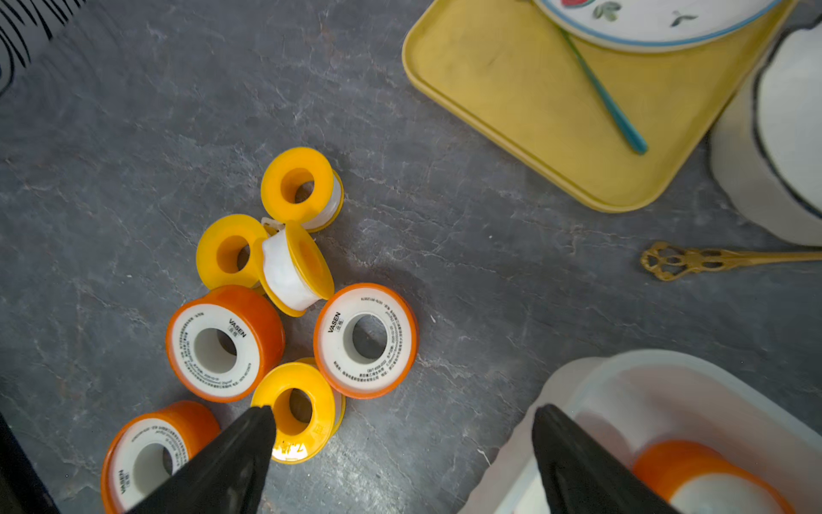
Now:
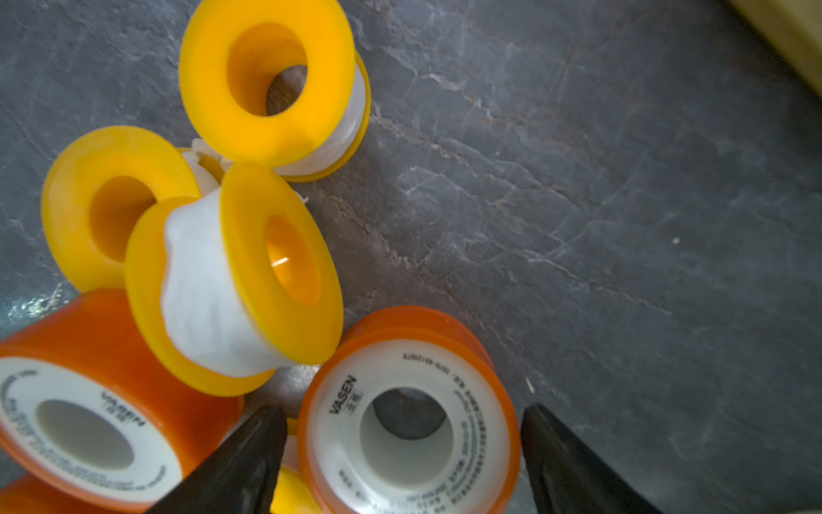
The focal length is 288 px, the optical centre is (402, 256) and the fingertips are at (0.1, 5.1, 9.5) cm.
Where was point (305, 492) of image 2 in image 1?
[318, 374]
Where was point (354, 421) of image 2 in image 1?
[340, 334]
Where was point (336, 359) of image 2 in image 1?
[329, 304]
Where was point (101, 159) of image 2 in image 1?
[223, 228]
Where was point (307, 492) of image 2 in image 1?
[319, 374]
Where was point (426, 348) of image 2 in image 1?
[371, 292]
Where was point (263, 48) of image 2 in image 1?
[295, 176]
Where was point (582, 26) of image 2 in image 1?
[433, 151]
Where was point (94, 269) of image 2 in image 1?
[218, 277]
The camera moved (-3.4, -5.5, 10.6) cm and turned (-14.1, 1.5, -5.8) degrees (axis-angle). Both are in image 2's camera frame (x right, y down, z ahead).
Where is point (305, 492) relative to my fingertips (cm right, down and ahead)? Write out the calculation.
In image 1: (318, 374)
Lens distortion: small
With the camera's turn undone = (318, 374) rotated by (14.1, -1.5, 5.8) degrees = (308, 289)
Disparity in y = 289 − 492 = -203 px
Pixels from centre = 289 − 256 = 33 px
Depth = (focal length × move down − pixels from centre × move ahead) ÷ disparity = (288 × (-5.5) − 33 × 10.6) ÷ (-203) = (-1584 − 349.8) ÷ (-203) = -1933.8 ÷ (-203) = 9.5 cm
Right of the camera ≈ -3.2 cm
Down from the camera ≈ 7.3 cm
From the fingertips = (right, down, depth) − fingertips = (-3.2, 7.3, 9.5) − (0.1, 5.1, 9.5) = (-3.3, 2.2, 0.0) cm
Between the fingers? no
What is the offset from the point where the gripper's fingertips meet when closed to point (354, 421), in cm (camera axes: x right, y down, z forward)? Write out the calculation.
In image 1: (340, 334)
Lens distortion: small
With the camera's turn undone = (340, 334) rotated by (14.1, -1.5, 5.8) degrees = (330, 255)
Disparity in y = 255 − 421 = -166 px
Pixels from centre = 255 − 256 = -1 px
Depth = (focal length × move down − pixels from centre × move ahead) ÷ disparity = (288 × (-5.5) − (-1) × 10.6) ÷ (-166) = (-1584 − (-10.6)) ÷ (-166) = -1573.4 ÷ (-166) = 9.5 cm
Right of the camera ≈ -1.6 cm
Down from the camera ≈ 5.1 cm
From the fingertips = (right, down, depth) − fingertips = (-1.6, 5.1, 9.5) − (0.1, 5.1, 9.5) = (-1.7, 0.0, 0.0) cm
Between the fingers? yes
